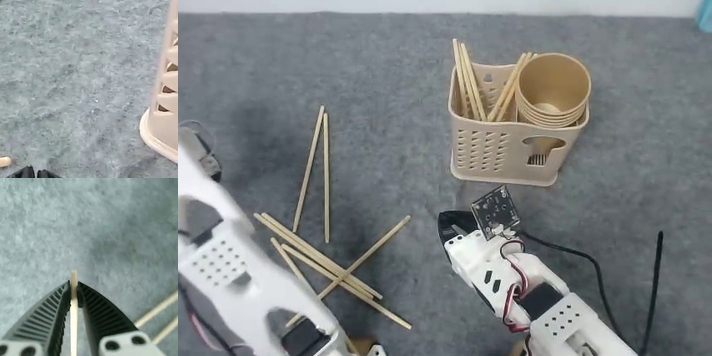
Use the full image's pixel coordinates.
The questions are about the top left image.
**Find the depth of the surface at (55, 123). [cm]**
20.5 centimetres

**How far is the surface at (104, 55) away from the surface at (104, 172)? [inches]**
3.6 inches

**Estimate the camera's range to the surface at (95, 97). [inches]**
8.6 inches

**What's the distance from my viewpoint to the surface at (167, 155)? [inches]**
7.5 inches

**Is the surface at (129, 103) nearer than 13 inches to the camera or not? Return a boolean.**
true

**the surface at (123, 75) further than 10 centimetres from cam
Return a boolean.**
true

